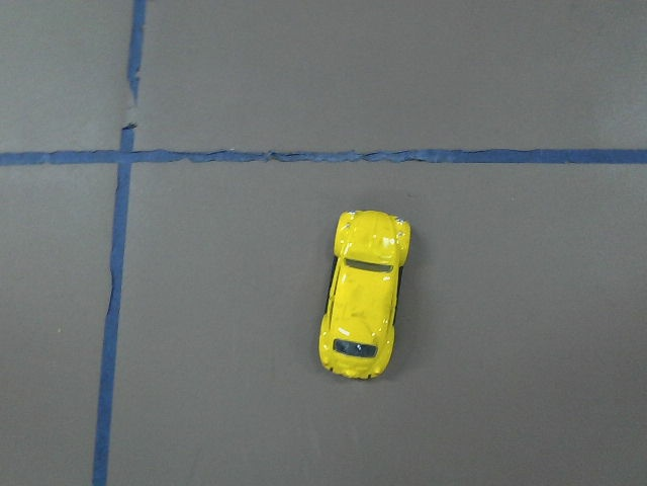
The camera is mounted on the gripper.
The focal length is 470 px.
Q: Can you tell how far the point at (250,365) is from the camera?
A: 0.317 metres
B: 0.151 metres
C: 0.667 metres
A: A: 0.317 metres
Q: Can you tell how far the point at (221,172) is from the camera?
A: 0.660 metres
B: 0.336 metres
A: B: 0.336 metres
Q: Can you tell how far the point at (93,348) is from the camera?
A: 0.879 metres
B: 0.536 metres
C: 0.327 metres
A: C: 0.327 metres
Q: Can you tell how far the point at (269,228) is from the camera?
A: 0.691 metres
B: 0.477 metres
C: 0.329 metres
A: C: 0.329 metres
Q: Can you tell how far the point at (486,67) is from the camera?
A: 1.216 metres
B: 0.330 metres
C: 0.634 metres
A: B: 0.330 metres
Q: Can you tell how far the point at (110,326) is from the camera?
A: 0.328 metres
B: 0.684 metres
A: A: 0.328 metres
